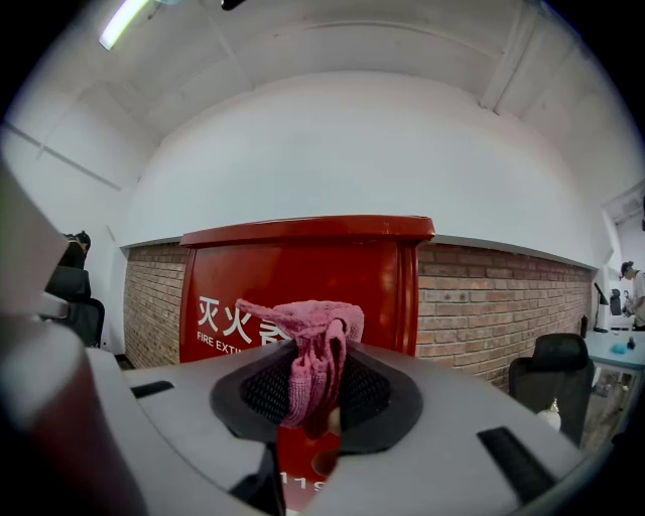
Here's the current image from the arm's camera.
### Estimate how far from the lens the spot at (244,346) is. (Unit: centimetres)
Around 15.3cm.

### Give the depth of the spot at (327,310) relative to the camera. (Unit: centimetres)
Around 10.5cm.

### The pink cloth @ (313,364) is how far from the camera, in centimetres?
Around 8.2cm.

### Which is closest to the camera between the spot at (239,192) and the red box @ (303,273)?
The red box @ (303,273).

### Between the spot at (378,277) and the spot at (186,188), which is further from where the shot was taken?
The spot at (186,188).

